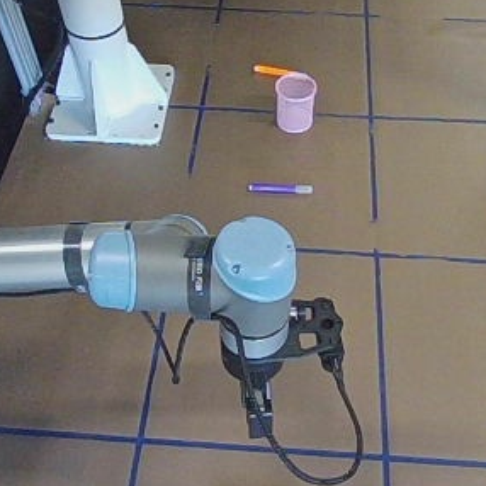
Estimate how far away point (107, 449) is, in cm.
101.4
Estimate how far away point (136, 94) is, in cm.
144.5
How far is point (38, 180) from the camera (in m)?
1.347
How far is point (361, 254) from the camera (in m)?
1.238
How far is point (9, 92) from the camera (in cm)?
155.7
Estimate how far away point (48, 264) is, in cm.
71.1
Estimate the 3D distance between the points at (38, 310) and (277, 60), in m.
0.863
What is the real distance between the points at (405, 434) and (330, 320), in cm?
42.4
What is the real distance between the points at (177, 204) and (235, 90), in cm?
37.6
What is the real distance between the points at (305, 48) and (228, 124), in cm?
33.9
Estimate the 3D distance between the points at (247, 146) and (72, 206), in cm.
40.1
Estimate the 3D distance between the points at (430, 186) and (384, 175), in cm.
10.0
